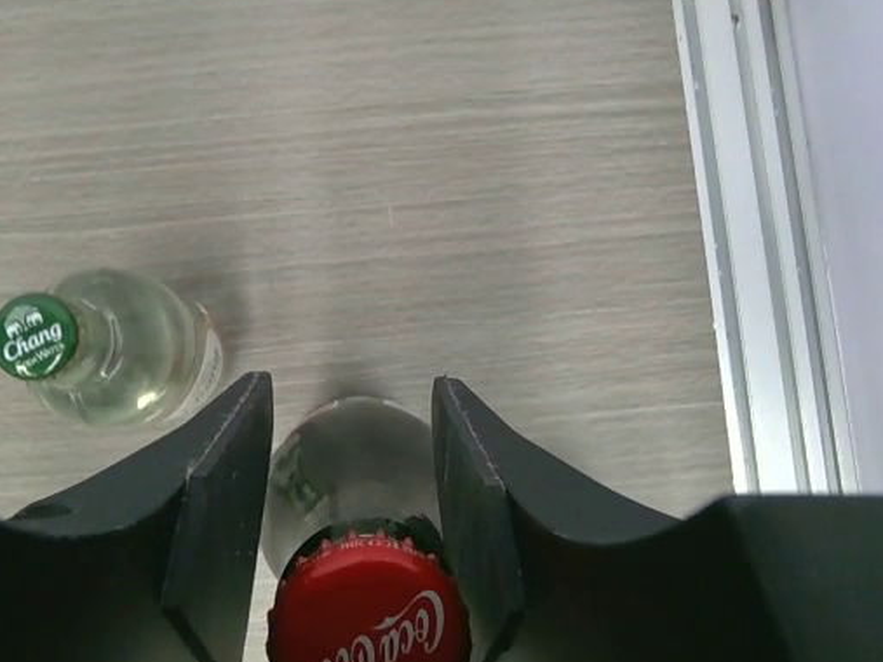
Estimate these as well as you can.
Is the cola bottle near (364, 654) inside 14 cm of the manipulator's finger tips?
Yes

